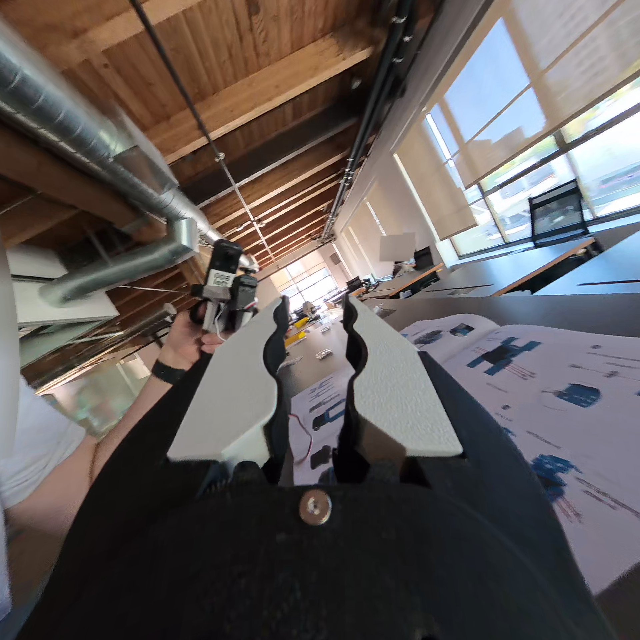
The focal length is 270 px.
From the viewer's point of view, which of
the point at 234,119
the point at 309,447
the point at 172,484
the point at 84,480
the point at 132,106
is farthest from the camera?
the point at 234,119

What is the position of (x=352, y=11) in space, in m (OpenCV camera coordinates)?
(0.332, -3.124, 2.716)

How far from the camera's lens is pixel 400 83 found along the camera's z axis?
387.3 centimetres

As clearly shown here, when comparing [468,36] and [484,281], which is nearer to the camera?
[484,281]

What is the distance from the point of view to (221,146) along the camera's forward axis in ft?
11.533

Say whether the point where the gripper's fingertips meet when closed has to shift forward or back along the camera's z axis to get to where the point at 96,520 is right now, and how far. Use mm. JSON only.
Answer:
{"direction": "back", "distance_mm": 101}

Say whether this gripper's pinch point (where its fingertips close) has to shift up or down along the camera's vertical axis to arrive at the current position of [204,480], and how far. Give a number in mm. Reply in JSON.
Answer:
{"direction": "down", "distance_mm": 48}

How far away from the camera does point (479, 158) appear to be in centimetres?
378.7

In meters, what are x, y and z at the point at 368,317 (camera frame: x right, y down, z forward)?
(0.020, -0.001, 0.112)

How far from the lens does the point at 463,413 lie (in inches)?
2.85

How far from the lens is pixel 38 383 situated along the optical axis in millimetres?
3938

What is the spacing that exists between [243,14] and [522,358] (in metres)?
3.288

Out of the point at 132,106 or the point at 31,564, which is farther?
the point at 132,106

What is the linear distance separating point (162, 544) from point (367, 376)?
60 millimetres

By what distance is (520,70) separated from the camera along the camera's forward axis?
2836mm

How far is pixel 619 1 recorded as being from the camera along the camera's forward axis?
6.732 ft

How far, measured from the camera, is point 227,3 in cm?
206.5

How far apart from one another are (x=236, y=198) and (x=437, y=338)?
528.1 cm

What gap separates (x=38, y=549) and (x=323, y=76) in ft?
12.738

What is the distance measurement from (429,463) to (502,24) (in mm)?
4498

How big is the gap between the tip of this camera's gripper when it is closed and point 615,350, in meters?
0.227

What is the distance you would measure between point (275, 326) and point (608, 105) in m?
3.974

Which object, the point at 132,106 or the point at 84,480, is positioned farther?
the point at 132,106

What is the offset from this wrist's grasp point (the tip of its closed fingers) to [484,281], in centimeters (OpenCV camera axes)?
(117.8, -26.0, 176.6)

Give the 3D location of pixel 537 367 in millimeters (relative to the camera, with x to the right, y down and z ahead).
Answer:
(180, 39, 223)

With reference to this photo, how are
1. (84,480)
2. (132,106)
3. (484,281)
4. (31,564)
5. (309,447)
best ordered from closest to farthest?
1. (309,447)
2. (84,480)
3. (31,564)
4. (484,281)
5. (132,106)

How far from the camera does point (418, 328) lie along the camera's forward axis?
1.557 ft
